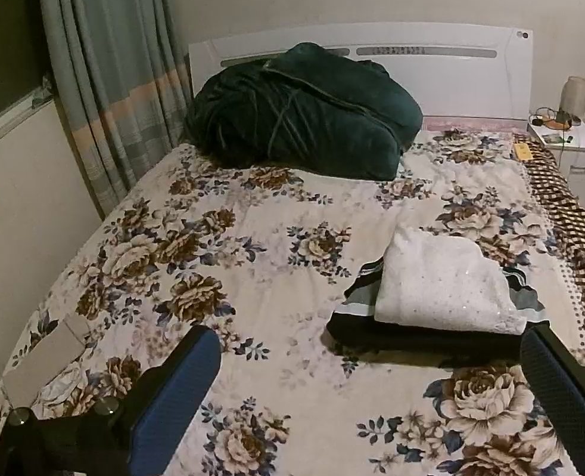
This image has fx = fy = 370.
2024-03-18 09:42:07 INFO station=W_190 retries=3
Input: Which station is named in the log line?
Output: W_190
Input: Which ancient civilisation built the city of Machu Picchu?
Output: Machu Picchu was built by the Inca.
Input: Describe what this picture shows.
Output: A bed with a floral cover holds a bundled blanket near the headboard and a small pile of folded cloth, with a curtain to the left and the gripper's jaws in the foreground.
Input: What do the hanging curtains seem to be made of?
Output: Fabric
Input: I want to know how far the dark folded garment at (414, 337) is from the surface at (131, 153). Use a full sentence.
Output: The distance from the dark folded garment at (414, 337) to the surface at (131, 153) is 145 centimeters.
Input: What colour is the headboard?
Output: White
